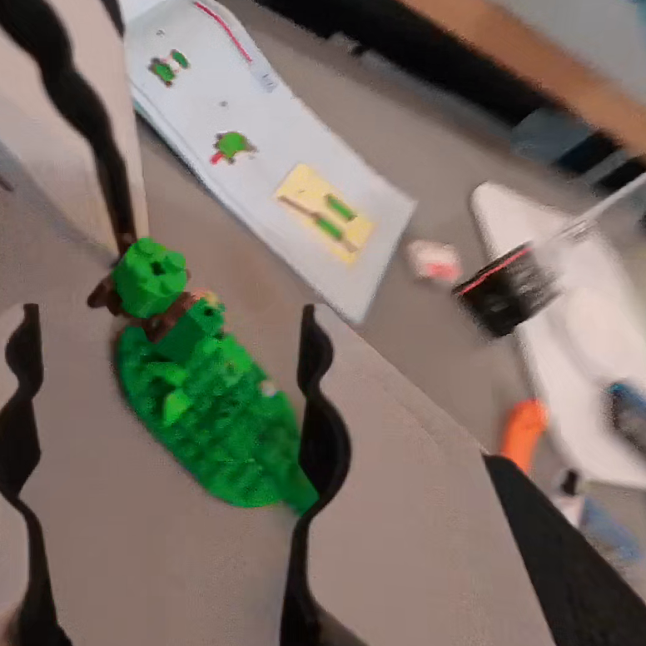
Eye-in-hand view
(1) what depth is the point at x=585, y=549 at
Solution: approximately 0.085 m
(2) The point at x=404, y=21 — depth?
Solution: approximately 0.533 m
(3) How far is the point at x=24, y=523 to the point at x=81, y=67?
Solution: approximately 0.129 m
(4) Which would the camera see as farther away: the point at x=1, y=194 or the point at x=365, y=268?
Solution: the point at x=365, y=268
